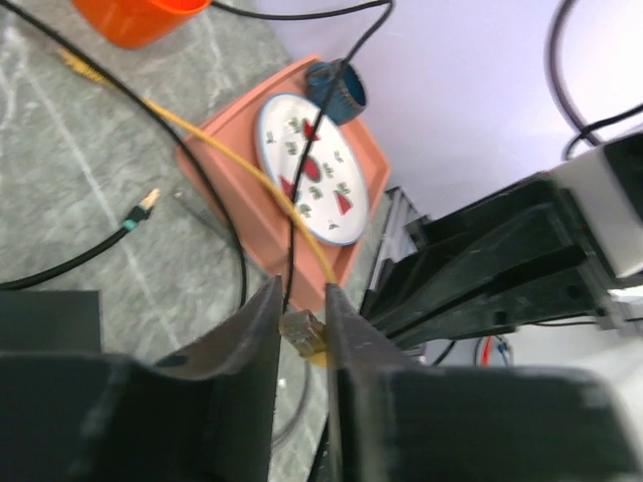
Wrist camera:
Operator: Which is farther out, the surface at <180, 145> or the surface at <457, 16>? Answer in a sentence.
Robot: Between the surface at <180, 145> and the surface at <457, 16>, the greater distance from the camera belongs to the surface at <457, 16>.
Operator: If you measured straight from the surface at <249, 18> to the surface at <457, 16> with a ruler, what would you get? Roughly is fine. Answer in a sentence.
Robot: distance from the surface at <249, 18> to the surface at <457, 16> is roughly 29 centimetres
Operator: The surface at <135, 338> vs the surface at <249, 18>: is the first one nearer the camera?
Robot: yes
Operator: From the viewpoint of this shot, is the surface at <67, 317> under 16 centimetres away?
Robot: no
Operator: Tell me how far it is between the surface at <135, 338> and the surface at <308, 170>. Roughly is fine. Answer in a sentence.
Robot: The 3D distance between the surface at <135, 338> and the surface at <308, 170> comes to 29 centimetres.
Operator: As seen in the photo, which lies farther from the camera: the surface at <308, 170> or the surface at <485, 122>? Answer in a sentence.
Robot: Of the surface at <308, 170> and the surface at <485, 122>, the one sitting further away is the surface at <485, 122>.
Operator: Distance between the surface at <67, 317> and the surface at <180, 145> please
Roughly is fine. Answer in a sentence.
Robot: The surface at <180, 145> lies at a distance from the surface at <67, 317> of about 19 centimetres.
